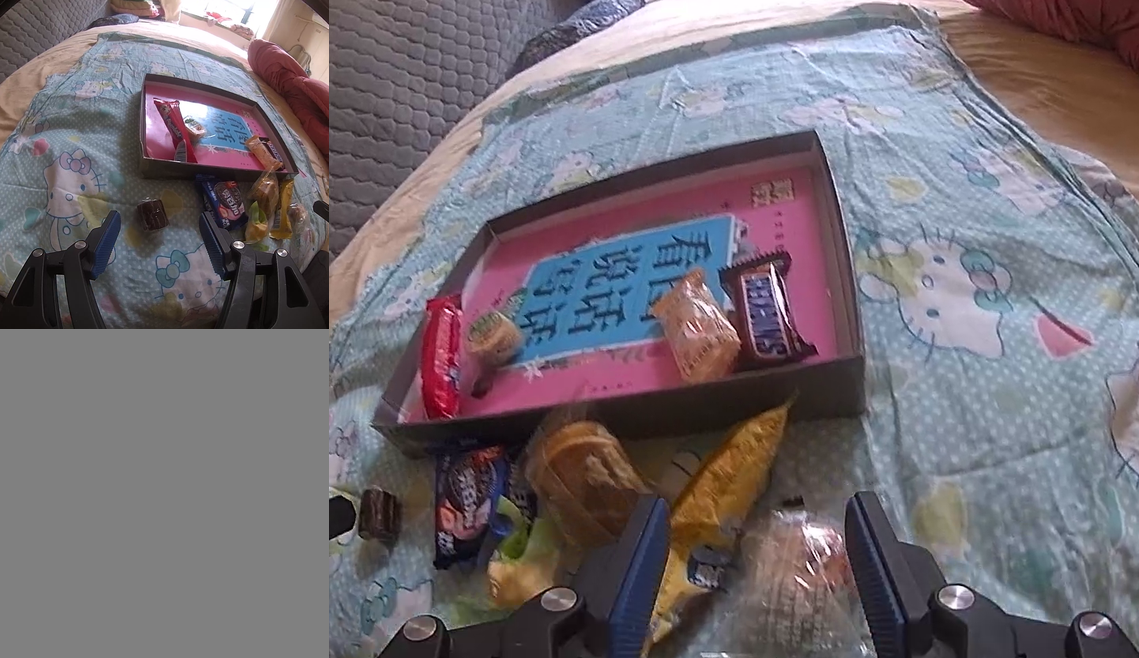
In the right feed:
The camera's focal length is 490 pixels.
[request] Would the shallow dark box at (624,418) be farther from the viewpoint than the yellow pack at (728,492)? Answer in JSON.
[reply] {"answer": true}
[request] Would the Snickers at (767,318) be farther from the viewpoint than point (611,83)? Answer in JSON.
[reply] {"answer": false}
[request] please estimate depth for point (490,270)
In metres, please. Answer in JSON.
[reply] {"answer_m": 0.387}
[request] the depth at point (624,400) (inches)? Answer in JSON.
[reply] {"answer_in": 8.1}
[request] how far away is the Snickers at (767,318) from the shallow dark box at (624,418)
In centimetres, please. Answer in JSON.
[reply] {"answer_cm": 8.1}
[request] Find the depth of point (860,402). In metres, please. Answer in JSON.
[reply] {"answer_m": 0.204}
